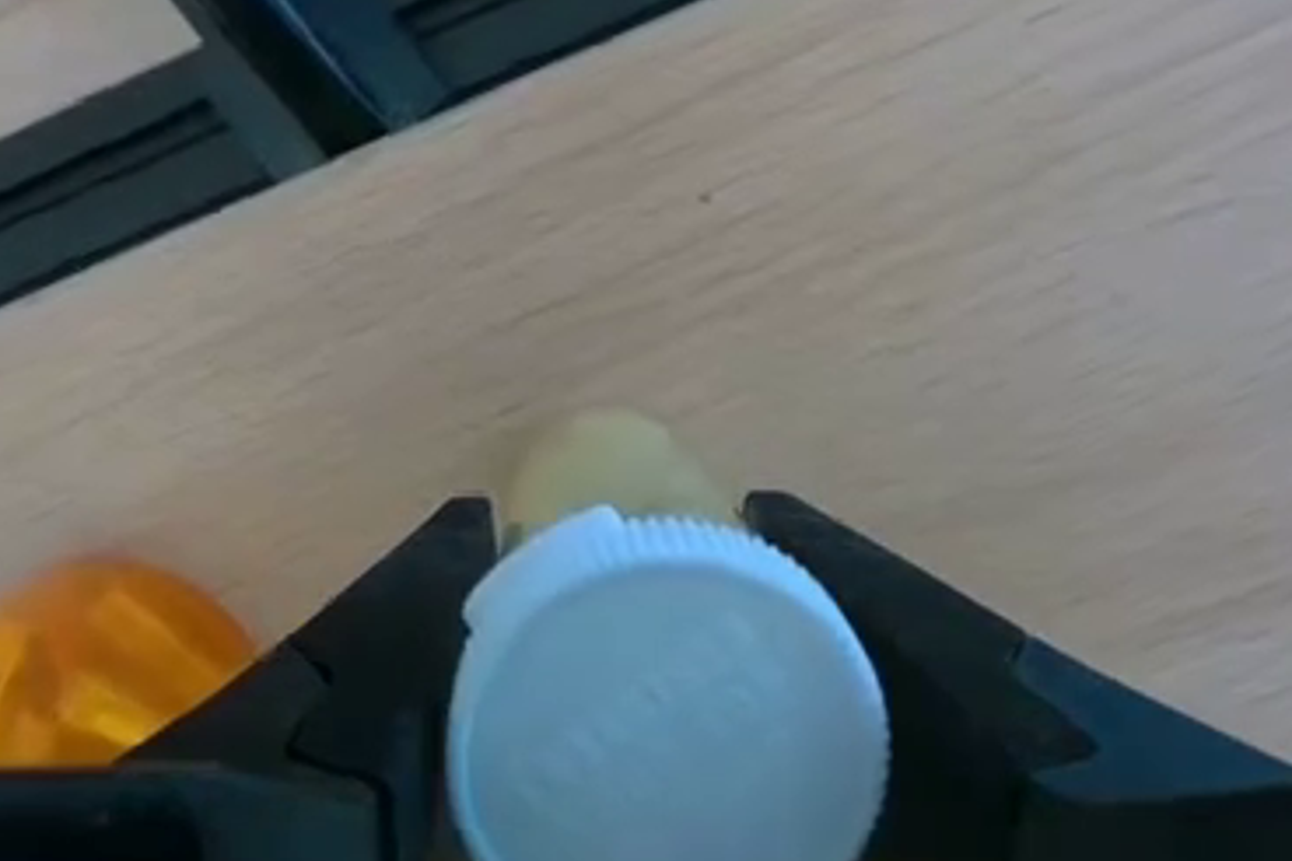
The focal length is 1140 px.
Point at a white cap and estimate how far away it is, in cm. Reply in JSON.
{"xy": [667, 726], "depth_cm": 6.8}
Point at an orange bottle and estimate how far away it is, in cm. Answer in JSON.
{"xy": [106, 649], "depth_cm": 12.8}
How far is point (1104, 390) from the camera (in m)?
0.119
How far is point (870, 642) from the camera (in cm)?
7.5
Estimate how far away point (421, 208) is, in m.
0.124
